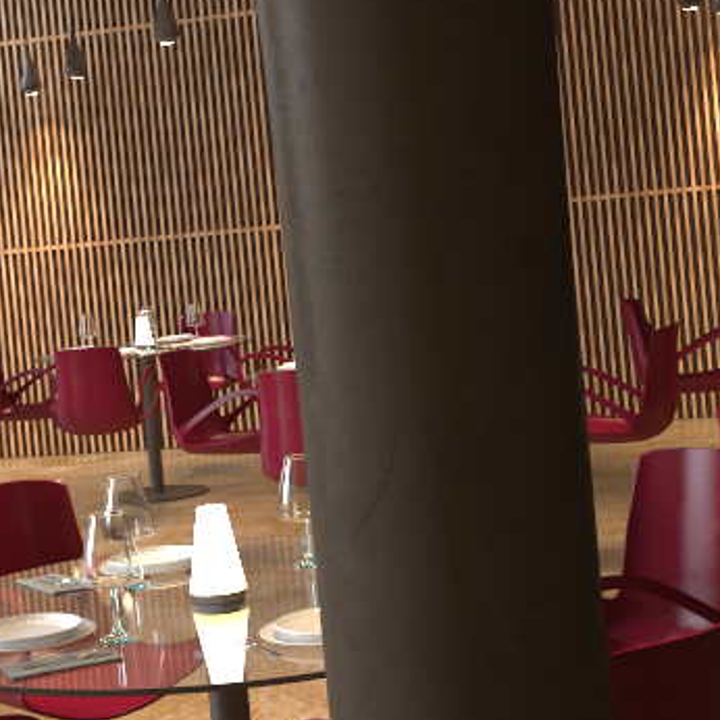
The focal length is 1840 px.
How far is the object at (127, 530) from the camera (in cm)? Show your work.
Edges: (118, 475), (138, 585)
Actual size ≈ 29.7 cm
Apparent size = √((138 - 118)² + (585 - 475)²) = 112 px
Depth = focal length × actual size / apparent size = 1840 × 29.7 / 112 = 487.9 cm
